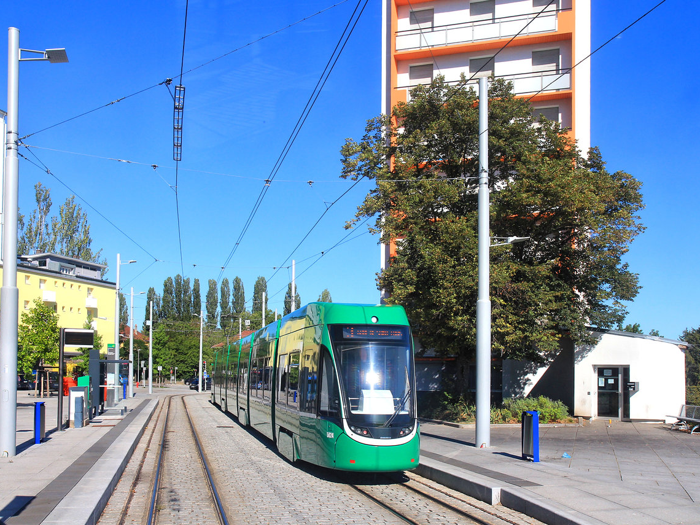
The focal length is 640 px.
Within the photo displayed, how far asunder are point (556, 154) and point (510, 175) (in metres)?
1.96

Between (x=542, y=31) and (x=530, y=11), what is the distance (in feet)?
5.88

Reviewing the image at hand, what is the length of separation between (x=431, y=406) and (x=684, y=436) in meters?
10.1

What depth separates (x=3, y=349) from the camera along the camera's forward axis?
12195mm

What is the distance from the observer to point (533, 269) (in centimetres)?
2043

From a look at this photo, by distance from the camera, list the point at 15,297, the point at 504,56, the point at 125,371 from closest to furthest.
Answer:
the point at 15,297
the point at 504,56
the point at 125,371

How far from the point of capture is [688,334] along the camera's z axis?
76507mm

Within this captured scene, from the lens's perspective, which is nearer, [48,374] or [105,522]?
[105,522]

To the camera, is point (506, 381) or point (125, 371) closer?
point (506, 381)

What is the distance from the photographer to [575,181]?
19674mm

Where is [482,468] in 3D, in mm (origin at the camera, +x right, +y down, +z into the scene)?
(2325, 3608, 11152)

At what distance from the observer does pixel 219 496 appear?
945 cm

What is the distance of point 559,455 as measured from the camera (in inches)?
528

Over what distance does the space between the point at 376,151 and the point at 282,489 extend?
1591cm

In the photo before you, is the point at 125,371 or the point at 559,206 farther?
the point at 125,371

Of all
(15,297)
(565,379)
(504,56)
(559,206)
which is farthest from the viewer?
(504,56)

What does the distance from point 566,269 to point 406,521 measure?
16.4m

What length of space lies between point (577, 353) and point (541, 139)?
7.97 meters

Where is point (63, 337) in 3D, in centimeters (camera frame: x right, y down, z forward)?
(-805, 211, 1787)

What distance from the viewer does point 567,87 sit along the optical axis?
1275 inches

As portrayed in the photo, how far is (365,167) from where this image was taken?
2392 cm

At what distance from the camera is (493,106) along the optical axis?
2223cm

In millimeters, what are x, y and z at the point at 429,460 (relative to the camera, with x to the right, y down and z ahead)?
(1524, 3788, 12211)
